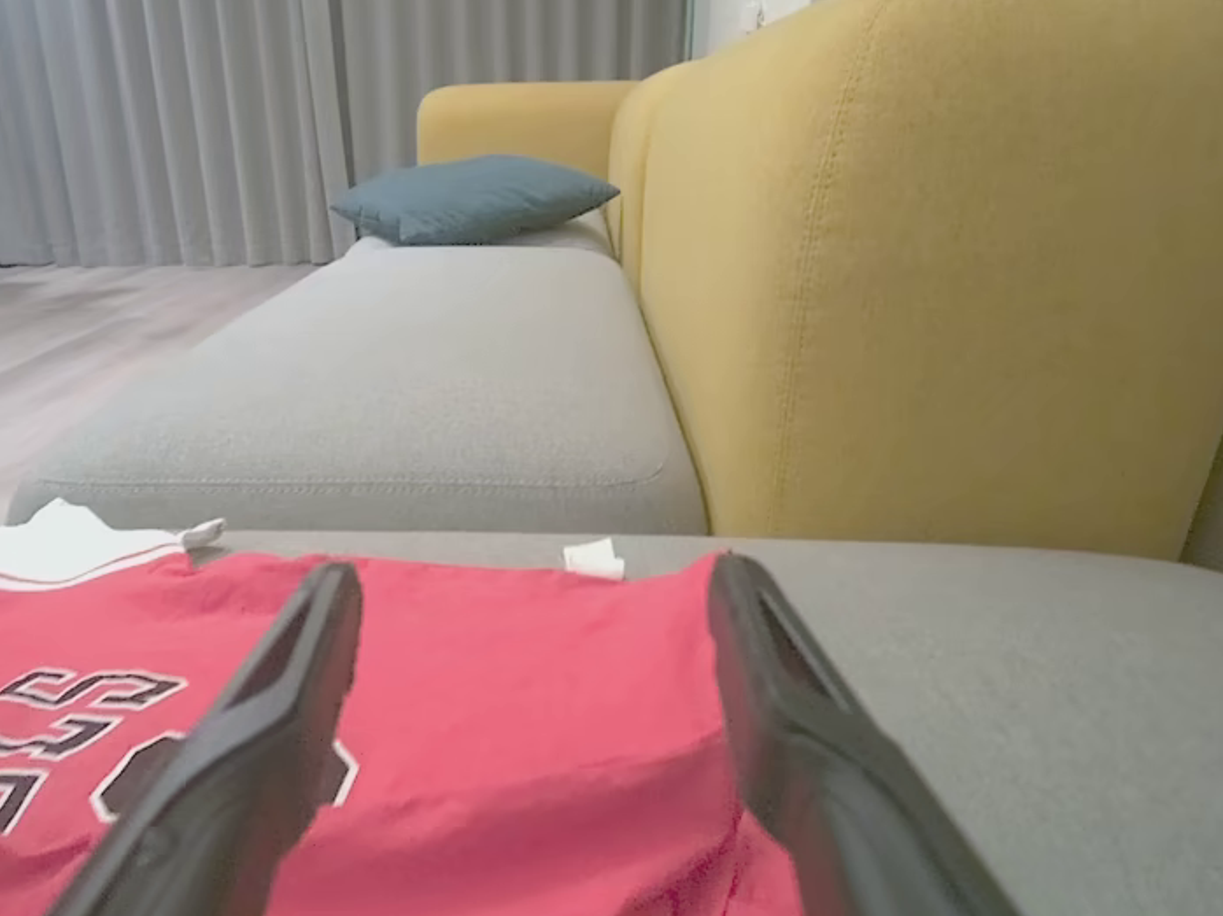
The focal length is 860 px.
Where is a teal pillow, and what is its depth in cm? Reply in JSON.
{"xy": [494, 197], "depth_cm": 167.8}
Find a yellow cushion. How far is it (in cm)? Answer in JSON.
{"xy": [969, 170], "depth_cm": 47.5}
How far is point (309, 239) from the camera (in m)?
3.708
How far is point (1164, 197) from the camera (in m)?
0.470
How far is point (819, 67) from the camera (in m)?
0.510
